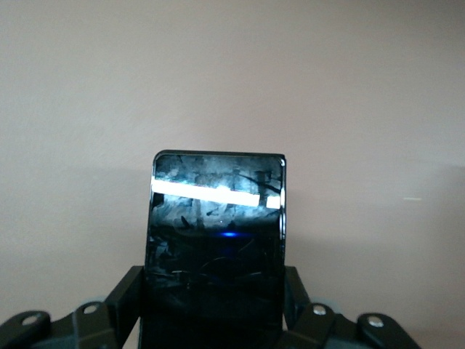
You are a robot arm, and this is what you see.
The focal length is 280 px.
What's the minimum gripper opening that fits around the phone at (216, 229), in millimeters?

Approximately 74 mm

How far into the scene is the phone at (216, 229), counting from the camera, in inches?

Approximately 5.9 in

